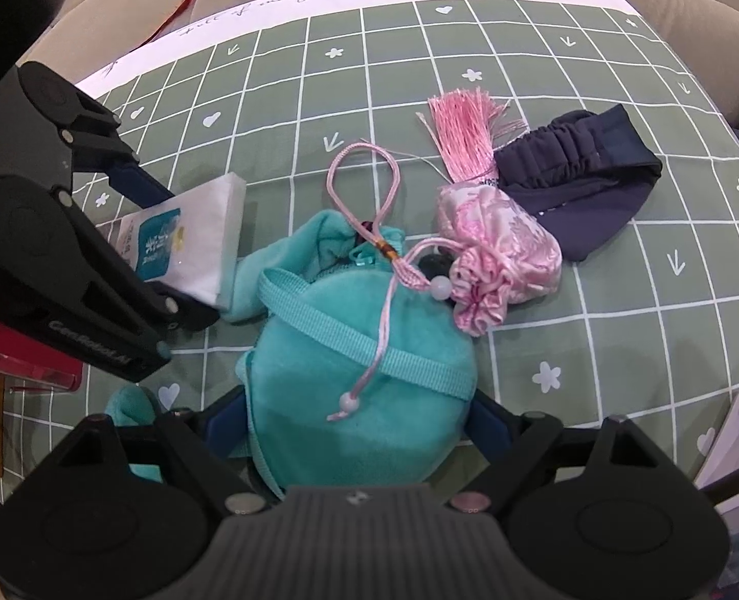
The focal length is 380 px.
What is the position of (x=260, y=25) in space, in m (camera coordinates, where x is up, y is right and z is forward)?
(0.258, -0.100, 0.281)

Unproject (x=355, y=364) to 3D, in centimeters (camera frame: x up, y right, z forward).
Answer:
(-2.2, -0.5, 13.2)

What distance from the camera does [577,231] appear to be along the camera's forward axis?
16.0 centimetres

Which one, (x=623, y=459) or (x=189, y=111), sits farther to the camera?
(x=189, y=111)

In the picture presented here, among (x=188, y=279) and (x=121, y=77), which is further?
(x=121, y=77)

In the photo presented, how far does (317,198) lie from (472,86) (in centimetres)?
12.6

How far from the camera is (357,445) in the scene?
131 millimetres

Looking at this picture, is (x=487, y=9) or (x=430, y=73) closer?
(x=430, y=73)

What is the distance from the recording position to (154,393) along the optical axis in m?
0.18

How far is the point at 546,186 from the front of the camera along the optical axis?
0.516 ft

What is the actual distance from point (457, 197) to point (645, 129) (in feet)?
0.54

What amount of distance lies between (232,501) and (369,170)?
180 mm

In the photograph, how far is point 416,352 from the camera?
0.13 metres

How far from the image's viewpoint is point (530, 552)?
4.7cm

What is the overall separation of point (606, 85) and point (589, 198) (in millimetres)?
124

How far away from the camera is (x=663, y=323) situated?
150 mm

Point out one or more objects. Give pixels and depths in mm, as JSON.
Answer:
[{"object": "teal velvet pouch", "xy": [360, 393], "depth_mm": 129}, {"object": "pink satin sachet", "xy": [498, 260], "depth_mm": 139}, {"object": "pack", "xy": [196, 234], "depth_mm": 161}, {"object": "green grid mat", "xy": [621, 347], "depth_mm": 151}, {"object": "far-pointing tassel", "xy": [467, 132], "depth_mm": 197}]

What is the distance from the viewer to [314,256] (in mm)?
157
